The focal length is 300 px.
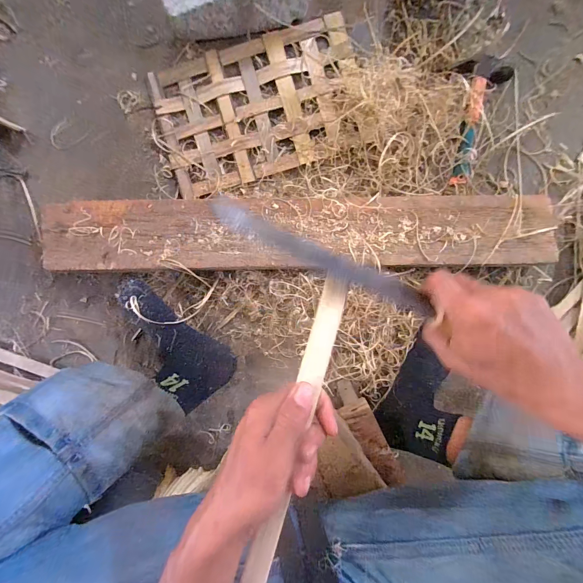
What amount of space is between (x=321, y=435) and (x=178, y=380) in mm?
272

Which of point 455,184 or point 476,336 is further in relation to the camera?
point 455,184

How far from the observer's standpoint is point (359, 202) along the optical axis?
0.490 meters

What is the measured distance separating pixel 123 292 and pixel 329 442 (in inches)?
15.29

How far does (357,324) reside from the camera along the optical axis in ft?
1.710

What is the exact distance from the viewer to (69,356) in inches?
21.13

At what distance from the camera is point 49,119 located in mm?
513

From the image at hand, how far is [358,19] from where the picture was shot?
50.2 centimetres

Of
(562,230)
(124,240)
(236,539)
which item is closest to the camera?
(236,539)

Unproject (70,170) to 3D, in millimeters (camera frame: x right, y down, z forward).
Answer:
(-375, -205, 509)

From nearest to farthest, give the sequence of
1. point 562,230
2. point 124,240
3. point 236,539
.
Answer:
point 236,539 < point 124,240 < point 562,230

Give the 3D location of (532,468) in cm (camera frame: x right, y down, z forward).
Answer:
(24.9, 18.3, 31.0)

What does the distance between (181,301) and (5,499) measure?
322 millimetres

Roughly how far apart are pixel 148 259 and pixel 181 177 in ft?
0.503

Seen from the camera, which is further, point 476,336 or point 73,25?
point 73,25

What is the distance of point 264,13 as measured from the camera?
1.564 feet

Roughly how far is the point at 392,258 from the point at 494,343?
0.932 ft

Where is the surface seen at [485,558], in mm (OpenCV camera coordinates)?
(164, 225, 254)

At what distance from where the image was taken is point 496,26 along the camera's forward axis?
50.4 cm

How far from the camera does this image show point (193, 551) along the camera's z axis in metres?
0.204

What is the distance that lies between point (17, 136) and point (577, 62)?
963 mm

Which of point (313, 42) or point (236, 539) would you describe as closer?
point (236, 539)

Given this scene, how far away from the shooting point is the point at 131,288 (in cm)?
47.0
